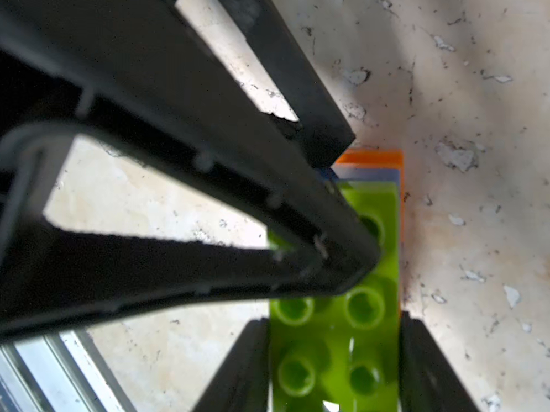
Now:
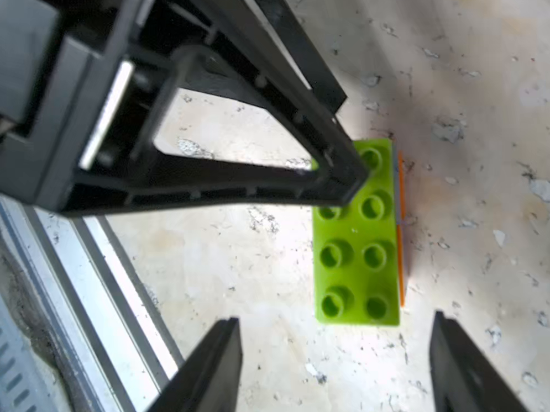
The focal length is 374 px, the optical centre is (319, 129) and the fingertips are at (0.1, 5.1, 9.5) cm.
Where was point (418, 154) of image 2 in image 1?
[415, 182]
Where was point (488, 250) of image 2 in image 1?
[495, 310]
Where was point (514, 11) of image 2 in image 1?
out of view
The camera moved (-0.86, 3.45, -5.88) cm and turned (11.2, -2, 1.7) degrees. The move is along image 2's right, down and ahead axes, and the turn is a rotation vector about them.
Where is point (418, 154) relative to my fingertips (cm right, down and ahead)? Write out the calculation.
Match in image 1: (415, 182)
Lens distortion: small
Corrected for the turn = (415, 182) rotated by (-11.2, 2, -1.7) degrees = (437, 257)
Parallax in y = 257 - 154 = 103 px
Pixels from centre = 257 - 129 = 128 px
Depth = (focal length * move down - pixels from centre * move ahead) / parallax = (374 * 3.45 - 128 * (-5.88)) / 103 = (1290.3 - (-752.64)) / 103 = 2042.94 / 103 = 19.8 cm
Right of the camera = (x - centre x) * depth / focal length = (418 - 319) * 19.8 / 374 = 5.2 cm
Down from the camera = (y - centre y) * depth / focal length = (154 - 129) * 19.8 / 374 = 1.3 cm
From the fingertips = (right, down, depth) - fingertips = (5.2, 1.3, 19.8) - (0.1, 5.1, 9.5) = (5.1, -3.8, 10.3) cm
If I closed now, would that point be between the fingertips? no
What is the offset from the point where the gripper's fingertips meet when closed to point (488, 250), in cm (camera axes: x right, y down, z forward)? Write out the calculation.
Match in image 1: (495, 310)
Lens distortion: small
Corrected for the turn = (495, 310) rotated by (-11.2, 2, -1.7) degrees = (542, 409)
Parallax in y = 409 - 250 = 159 px
Pixels from centre = 409 - 129 = 280 px
Depth = (focal length * move down - pixels from centre * move ahead) / parallax = (374 * 3.45 - 280 * (-5.88)) / 159 = (1290.3 - (-1646.4)) / 159 = 2936.7 / 159 = 18.5 cm
Right of the camera: about 8.3 cm
Down from the camera: about 5.6 cm
From the fingertips = (right, down, depth) - fingertips = (8.3, 5.6, 18.5) - (0.1, 5.1, 9.5) = (8.2, 0.5, 9.0) cm
If I closed now, would that point be between the fingertips? no
